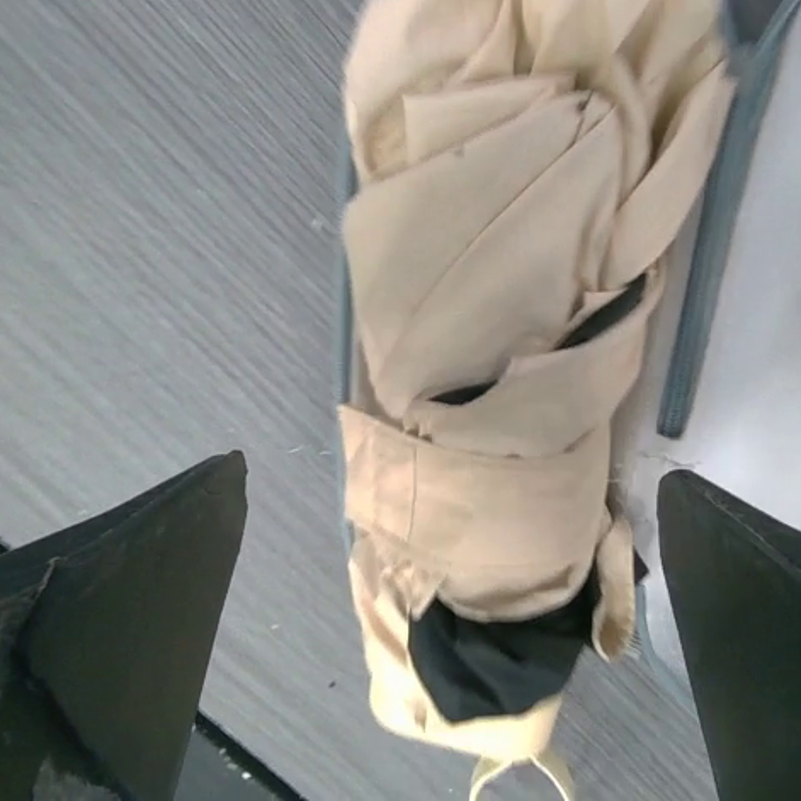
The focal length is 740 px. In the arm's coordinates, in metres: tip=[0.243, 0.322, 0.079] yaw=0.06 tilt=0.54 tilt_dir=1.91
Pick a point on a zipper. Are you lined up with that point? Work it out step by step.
Zipper: pixel (762, 62)
Where the gripper would land: (449, 475)
Gap right in the picture ≈ 0.061 m
Gap up in the picture ≈ 0.080 m
Picture right, in the arm's axes = (cos(yaw), sin(yaw)) = (cos(0.06), sin(0.06)) = (0.998, 0.060)
Picture up, in the arm's axes = (-sin(yaw), cos(yaw)) = (-0.060, 0.998)
Move = gap right · picture right + gap up · picture up = 0.061 · (0.998, 0.060) + 0.080 · (-0.060, 0.998) = (0.056, 0.084) m
Target = tip + move = (0.243, 0.322) + (0.056, 0.084) = (0.299, 0.406) m
Length of the move = √(0.056² + 0.084²) = 0.101 m
Lined up (within 0.02 m)? 0.101 ≥ 0.02, so no
